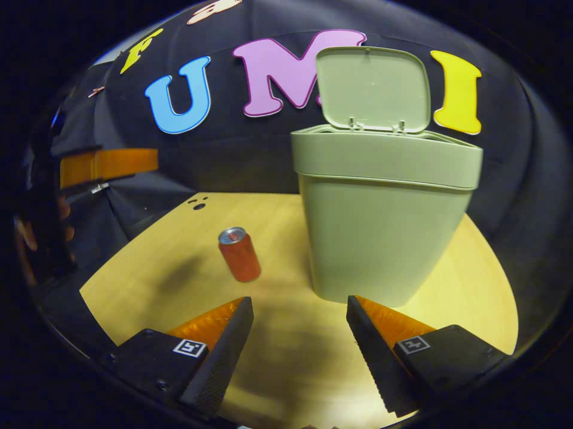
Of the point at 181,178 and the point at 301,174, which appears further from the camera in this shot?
the point at 181,178

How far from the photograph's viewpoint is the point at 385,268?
0.682 feet

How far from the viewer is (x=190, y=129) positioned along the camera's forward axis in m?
0.542

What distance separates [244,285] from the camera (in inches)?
14.00

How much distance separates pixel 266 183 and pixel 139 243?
555 millimetres

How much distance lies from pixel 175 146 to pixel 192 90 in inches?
10.55

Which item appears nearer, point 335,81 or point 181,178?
point 335,81

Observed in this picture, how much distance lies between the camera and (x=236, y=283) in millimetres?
362

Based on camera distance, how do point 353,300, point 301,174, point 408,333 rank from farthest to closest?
point 301,174, point 353,300, point 408,333

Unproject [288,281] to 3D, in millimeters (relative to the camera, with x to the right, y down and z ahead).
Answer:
(3, 147, 352)

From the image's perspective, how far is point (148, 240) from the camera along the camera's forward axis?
1.843 ft

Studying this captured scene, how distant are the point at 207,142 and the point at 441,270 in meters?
0.794

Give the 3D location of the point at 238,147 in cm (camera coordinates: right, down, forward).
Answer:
(-15.9, -25.0, 58.3)

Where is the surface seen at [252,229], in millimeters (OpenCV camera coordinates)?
(-98, 47, 542)

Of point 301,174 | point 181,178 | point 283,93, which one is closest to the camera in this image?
point 301,174

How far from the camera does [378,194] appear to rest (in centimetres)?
16.0

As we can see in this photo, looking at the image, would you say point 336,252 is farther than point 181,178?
No

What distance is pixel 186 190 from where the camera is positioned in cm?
84.1

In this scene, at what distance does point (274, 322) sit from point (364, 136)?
0.315 m

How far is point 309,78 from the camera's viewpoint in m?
0.357

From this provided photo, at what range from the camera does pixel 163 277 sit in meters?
0.390

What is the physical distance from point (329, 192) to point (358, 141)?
0.203ft

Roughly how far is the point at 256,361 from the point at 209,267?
27.4 cm
